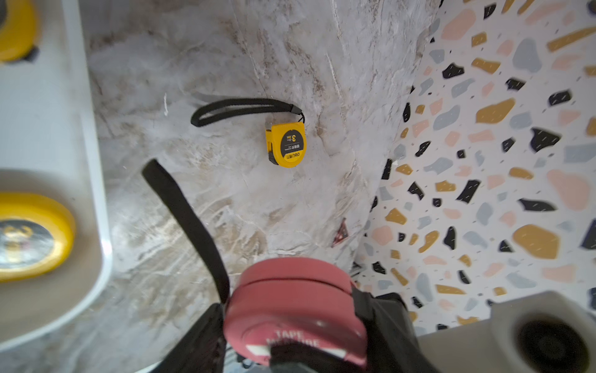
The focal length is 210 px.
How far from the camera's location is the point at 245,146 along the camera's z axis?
259 millimetres

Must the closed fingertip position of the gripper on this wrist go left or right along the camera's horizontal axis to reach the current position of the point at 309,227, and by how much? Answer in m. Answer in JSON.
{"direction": "right", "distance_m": 0.028}

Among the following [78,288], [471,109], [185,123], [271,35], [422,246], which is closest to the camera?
[78,288]

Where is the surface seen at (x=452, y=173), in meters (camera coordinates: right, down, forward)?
(0.368, -0.045, 0.486)

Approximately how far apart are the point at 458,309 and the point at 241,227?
1.782ft

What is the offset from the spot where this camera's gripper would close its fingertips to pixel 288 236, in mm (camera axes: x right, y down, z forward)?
(-11, 20, 277)

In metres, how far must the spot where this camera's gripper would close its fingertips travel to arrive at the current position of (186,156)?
0.189

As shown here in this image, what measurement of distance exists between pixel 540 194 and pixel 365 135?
1.116 feet

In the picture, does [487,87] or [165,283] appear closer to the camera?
[165,283]

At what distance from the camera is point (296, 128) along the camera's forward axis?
27.1cm

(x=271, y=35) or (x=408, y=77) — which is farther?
(x=408, y=77)

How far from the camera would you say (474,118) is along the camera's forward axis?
455mm

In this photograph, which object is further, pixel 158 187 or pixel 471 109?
pixel 471 109

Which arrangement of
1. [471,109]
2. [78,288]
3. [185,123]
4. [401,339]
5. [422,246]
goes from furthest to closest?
[422,246] → [471,109] → [185,123] → [78,288] → [401,339]

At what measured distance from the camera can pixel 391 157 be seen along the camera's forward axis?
0.577m

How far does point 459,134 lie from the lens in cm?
47.4

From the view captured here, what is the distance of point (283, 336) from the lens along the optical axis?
0.242ft

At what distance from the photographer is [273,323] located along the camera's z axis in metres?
0.071

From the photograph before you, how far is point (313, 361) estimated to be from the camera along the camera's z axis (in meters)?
0.075

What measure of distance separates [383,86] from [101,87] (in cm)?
42.4

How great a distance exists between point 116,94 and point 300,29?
20.7 centimetres

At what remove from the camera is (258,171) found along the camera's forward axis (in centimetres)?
28.5

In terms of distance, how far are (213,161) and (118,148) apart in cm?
8.4

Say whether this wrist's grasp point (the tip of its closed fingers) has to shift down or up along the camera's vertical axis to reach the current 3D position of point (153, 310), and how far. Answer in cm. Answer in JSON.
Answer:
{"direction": "down", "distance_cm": 8.2}

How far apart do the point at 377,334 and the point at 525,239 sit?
21.36 inches

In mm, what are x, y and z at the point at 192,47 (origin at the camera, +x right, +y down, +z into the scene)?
(-94, -125, 191)

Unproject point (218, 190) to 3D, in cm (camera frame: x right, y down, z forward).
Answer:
(-9.4, -0.3, 25.6)
